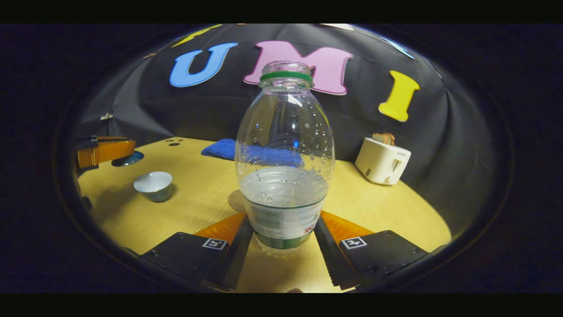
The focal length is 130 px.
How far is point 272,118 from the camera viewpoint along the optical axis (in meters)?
0.072

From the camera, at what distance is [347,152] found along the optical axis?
0.554 meters

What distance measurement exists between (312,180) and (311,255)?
143 mm

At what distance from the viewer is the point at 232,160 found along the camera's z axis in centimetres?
41.0

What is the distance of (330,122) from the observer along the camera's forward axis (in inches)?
18.75

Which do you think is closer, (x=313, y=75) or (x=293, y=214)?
(x=293, y=214)

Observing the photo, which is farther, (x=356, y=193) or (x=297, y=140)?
(x=356, y=193)

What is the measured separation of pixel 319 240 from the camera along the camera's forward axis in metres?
0.101

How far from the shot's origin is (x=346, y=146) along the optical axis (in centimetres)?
53.6

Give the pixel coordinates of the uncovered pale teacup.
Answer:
(154, 185)

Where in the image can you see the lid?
(128, 159)

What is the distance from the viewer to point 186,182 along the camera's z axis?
0.815ft

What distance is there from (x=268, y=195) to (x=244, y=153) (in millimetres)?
34

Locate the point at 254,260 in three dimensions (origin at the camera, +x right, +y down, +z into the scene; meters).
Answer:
(-0.034, 0.132, 0.125)

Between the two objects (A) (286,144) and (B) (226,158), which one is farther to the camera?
(B) (226,158)

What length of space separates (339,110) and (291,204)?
503 millimetres

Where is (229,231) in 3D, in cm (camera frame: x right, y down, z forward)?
(-4.5, 6.1, 9.4)

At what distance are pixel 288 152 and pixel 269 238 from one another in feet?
0.298

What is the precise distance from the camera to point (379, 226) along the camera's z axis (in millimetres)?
195
